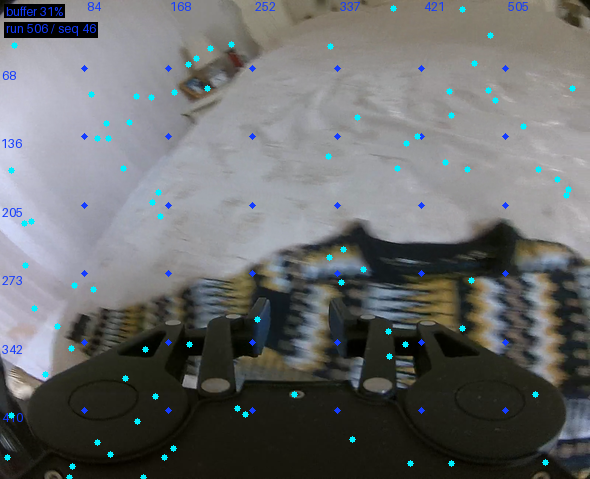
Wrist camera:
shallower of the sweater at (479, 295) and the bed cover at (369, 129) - The sweater.
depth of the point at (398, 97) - 45.2 cm.
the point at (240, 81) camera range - 93.5 cm.
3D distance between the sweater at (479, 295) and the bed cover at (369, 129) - 32.4 cm.
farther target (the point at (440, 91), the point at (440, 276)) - The point at (440, 91).
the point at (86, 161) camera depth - 101.8 cm.
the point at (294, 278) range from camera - 30.0 cm.
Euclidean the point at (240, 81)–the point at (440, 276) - 103.9 cm.
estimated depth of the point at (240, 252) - 35.5 cm.
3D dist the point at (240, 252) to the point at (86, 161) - 125.8 cm.
